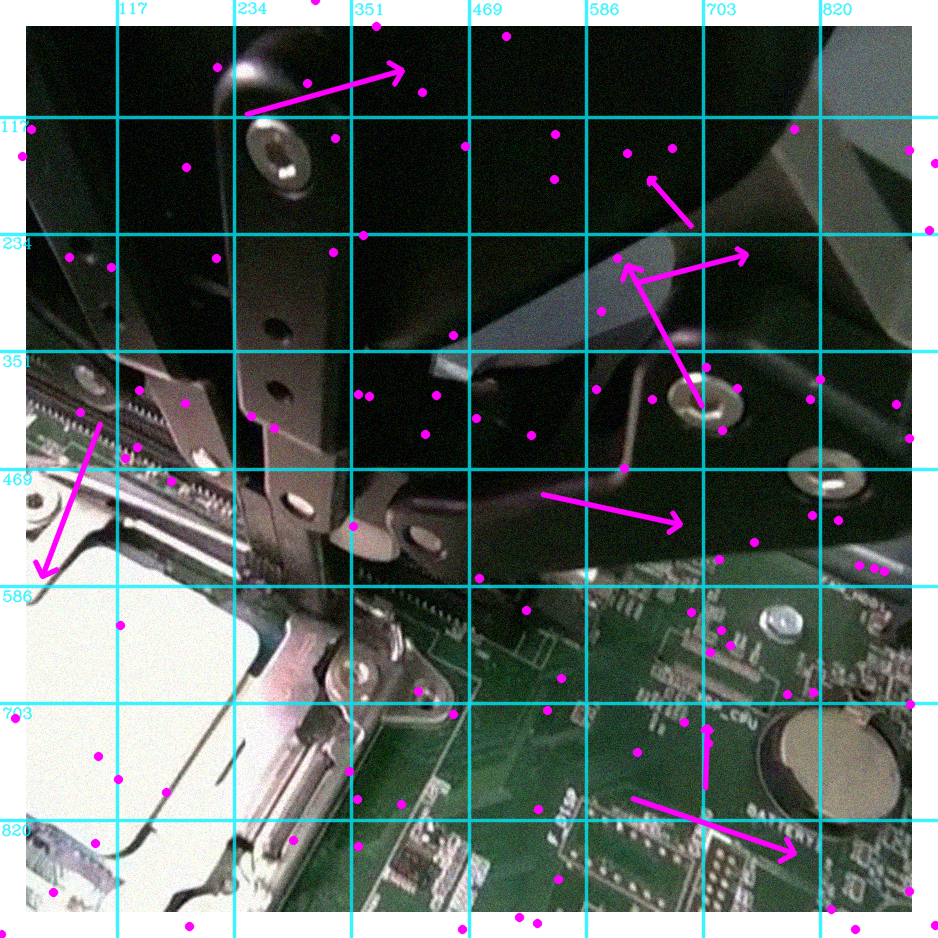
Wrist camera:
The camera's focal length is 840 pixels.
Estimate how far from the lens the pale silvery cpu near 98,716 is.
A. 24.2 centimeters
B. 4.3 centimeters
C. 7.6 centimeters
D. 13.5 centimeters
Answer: D.
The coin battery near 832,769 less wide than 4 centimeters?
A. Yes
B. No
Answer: A.
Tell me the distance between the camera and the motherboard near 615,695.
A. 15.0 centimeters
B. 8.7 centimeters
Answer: A.
